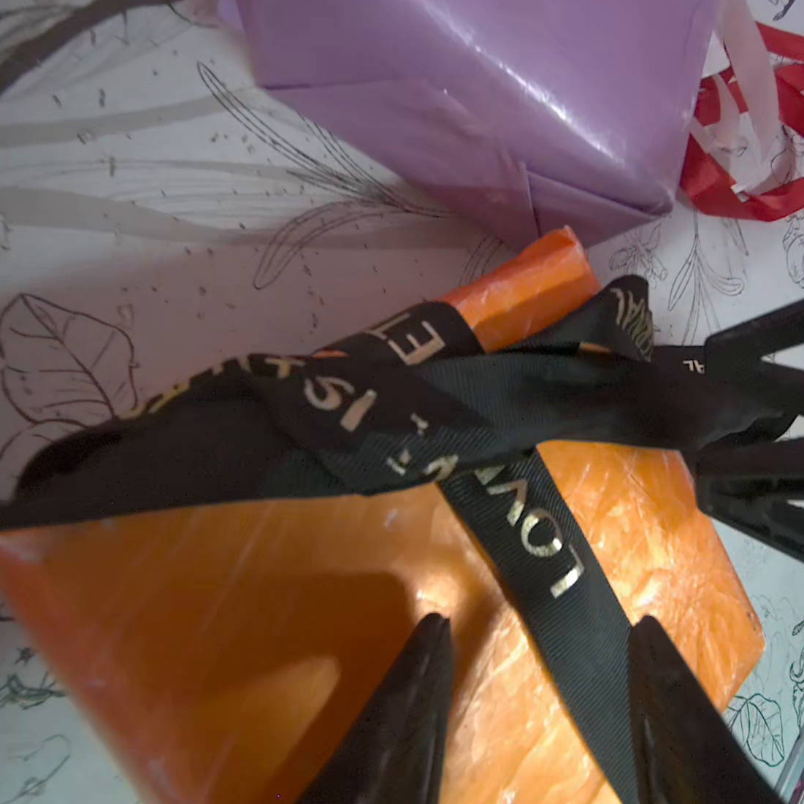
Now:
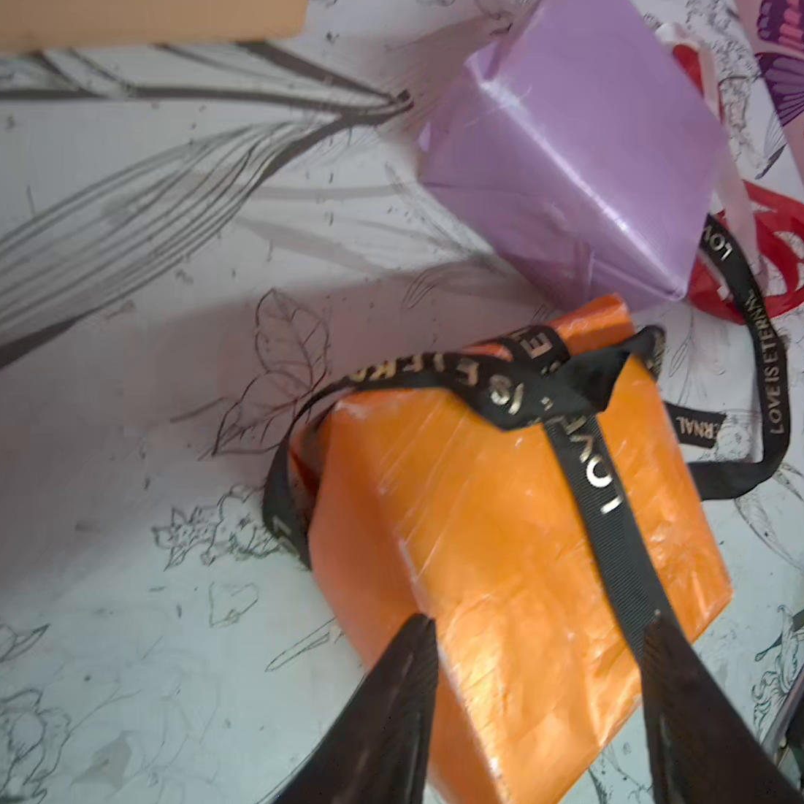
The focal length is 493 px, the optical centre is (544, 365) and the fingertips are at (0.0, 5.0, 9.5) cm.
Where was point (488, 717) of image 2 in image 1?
out of view
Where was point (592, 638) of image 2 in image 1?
[550, 793]
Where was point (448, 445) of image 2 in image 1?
[243, 558]
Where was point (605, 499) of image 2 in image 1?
[557, 572]
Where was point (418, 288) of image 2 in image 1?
[279, 251]
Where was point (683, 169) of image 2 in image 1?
[660, 6]
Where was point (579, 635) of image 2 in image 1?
[525, 792]
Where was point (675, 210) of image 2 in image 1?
[647, 78]
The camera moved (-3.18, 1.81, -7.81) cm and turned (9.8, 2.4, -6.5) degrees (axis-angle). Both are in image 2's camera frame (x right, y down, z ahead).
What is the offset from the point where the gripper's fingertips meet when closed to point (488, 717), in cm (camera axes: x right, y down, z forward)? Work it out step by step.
Same point in image 1: out of view, so can't triangulate
Depth by eye ≈ 14.1 cm
Right of the camera ≈ -1.6 cm
Down from the camera ≈ 9.5 cm
From the fingertips = (right, down, depth) - fingertips = (-1.6, 9.5, 14.1) - (0.0, 5.0, 9.5) = (-1.6, 4.5, 4.6) cm
Between the fingers? no
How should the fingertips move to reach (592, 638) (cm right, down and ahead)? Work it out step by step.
Same point in image 1: (550, 793)
Lens distortion: small
With the camera's turn undone = (550, 793) rotated by (-9.8, -2.4, 6.5) degrees = (465, 966)
Disparity in y = 966 - 638 = 328 px
Pixels from centre = 966 - 365 = 601 px
Depth = (focal length · move down - pixels from centre · move ahead) / disparity = (493 · 1.81 - 601 · (-7.81)) / 328 = (892.33 - (-4693.81)) / 328 = 5586.14 / 328 = 17.0 cm
Right of the camera ≈ 1.7 cm
Down from the camera ≈ 8.9 cm
From the fingertips = (right, down, depth) - fingertips = (1.7, 8.9, 17.0) - (0.0, 5.0, 9.5) = (1.7, 3.9, 7.5) cm
Between the fingers? no
